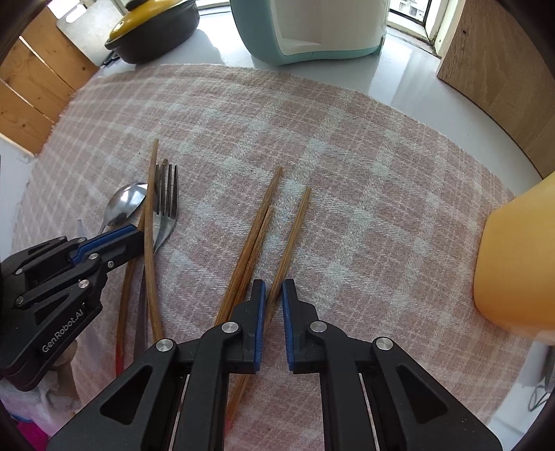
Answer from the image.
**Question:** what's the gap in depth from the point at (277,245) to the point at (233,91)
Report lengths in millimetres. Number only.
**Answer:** 32

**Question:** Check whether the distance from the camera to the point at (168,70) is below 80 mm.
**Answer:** no

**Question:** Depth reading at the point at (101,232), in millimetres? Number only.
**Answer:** 151

